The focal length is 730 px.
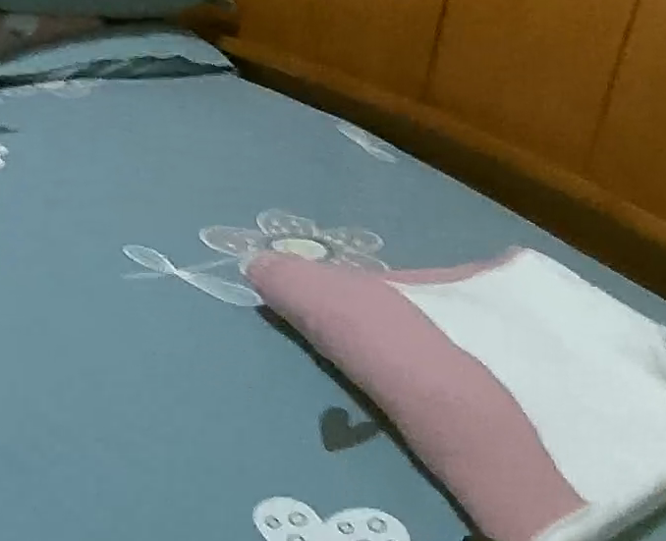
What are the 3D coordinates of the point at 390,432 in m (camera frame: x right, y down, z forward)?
(0.036, 0.097, 0.436)

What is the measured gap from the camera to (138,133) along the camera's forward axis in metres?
0.865

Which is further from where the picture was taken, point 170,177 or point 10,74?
point 10,74

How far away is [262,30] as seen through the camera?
1192 millimetres

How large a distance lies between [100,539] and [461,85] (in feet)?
2.401

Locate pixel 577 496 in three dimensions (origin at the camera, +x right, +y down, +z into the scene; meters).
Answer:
(0.132, 0.114, 0.360)

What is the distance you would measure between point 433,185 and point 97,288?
0.467 meters

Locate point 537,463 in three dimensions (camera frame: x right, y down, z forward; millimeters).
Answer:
(111, 99, 371)

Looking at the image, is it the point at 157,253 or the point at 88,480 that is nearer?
the point at 88,480

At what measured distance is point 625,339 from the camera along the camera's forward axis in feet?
1.569

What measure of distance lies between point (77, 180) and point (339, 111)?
0.461 meters

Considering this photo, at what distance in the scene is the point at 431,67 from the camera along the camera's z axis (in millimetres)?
931

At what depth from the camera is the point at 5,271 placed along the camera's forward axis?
0.522 m

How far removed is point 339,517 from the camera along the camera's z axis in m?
0.368

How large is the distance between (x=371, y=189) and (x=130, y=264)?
0.334m

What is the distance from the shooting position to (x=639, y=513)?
15.07 inches

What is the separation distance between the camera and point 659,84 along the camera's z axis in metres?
0.700

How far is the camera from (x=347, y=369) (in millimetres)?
448

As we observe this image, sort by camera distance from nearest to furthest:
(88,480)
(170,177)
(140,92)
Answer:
(88,480)
(170,177)
(140,92)

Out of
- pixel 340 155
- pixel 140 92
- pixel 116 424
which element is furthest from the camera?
pixel 140 92

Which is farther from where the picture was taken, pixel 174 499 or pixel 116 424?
pixel 116 424

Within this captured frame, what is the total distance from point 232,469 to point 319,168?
522 mm

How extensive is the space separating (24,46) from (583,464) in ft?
3.362
